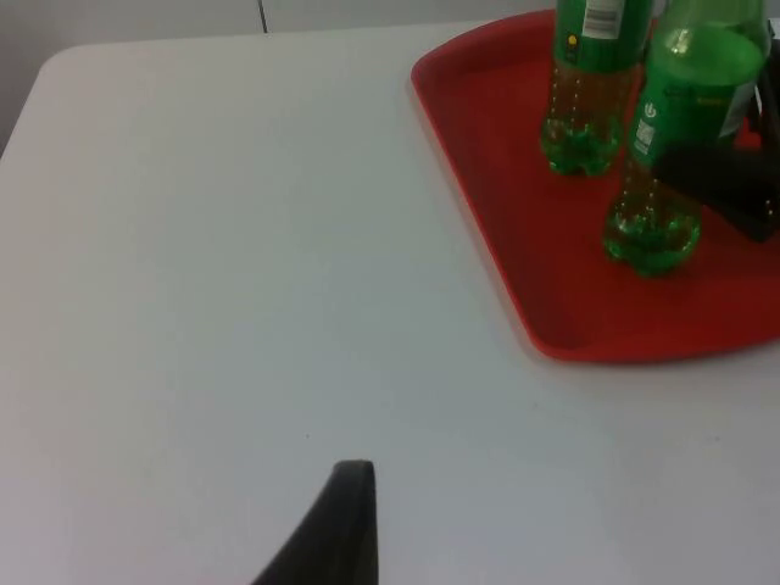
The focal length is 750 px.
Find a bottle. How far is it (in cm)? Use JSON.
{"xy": [600, 33], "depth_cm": 49.0}
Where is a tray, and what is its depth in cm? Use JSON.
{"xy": [586, 310], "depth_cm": 49.9}
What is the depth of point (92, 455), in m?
0.442
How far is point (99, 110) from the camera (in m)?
0.666
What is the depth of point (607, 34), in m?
0.489
